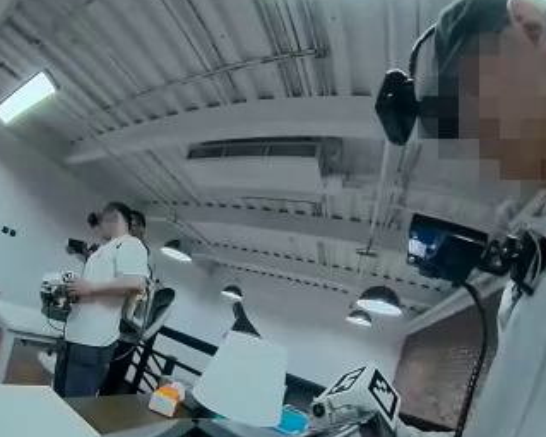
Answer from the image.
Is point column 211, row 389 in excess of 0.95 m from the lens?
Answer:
No.
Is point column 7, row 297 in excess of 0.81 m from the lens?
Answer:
Yes.
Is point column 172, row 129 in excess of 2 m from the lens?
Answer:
Yes.
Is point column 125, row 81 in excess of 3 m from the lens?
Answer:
No.
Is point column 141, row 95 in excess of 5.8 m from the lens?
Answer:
No.
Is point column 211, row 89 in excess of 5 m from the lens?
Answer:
No.
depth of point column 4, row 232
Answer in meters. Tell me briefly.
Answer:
The depth is 2.08 m.
